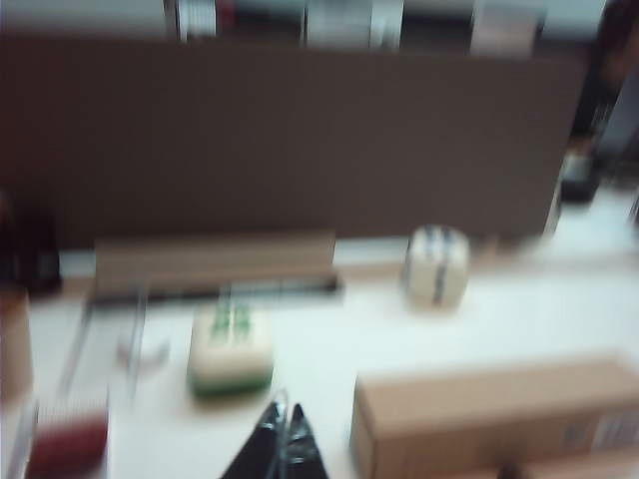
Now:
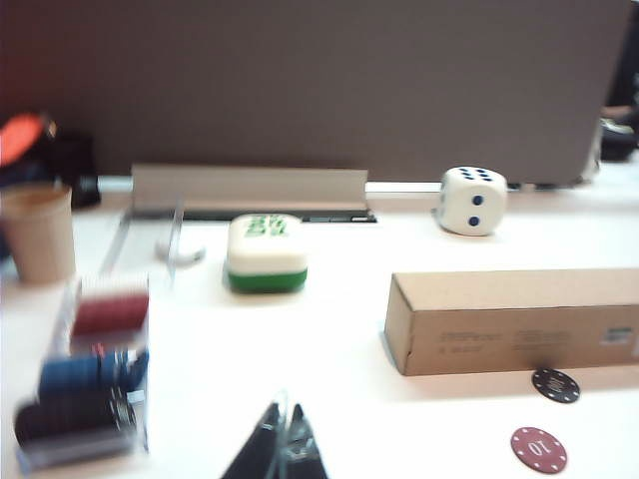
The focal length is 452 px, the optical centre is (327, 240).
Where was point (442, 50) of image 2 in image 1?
[400, 123]
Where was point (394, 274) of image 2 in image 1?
[358, 383]
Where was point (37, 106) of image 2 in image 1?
out of view
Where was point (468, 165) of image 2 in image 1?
[435, 222]
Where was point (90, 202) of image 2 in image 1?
[50, 285]
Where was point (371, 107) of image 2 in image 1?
[334, 178]
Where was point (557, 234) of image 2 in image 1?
[521, 297]
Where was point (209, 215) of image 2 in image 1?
[174, 296]
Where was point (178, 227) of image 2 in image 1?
[141, 320]
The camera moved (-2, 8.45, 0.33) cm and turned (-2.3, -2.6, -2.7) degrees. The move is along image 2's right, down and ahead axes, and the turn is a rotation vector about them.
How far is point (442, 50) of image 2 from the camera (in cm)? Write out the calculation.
Match in image 1: (400, 123)
Lens distortion: small
Corrected for the turn = (400, 123) rotated by (2.3, 2.6, 2.7) degrees = (428, 106)
Parallax in y = 106 - 50 = 56 px
Pixels from centre = 106 - 240 = -134 px
Depth = (focal length * move down - pixels from centre * move ahead) / parallax = (452 * 8.45 - (-134) * 0.33) / 56 = (3819.4 - (-44.22)) / 56 = 3863.62 / 56 = 69.0 cm
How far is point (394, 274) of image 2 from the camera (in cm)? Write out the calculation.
Match in image 1: (358, 383)
Lens distortion: small
Corrected for the turn = (358, 383) rotated by (2.3, 2.6, 2.7) degrees = (372, 366)
Parallax in y = 366 - 274 = 92 px
Pixels from centre = 366 - 240 = 126 px
Depth = (focal length * move down - pixels from centre * move ahead) / parallax = (452 * 8.45 - 126 * 0.33) / 92 = (3819.4 - 41.58) / 92 = 3777.82 / 92 = 41.1 cm
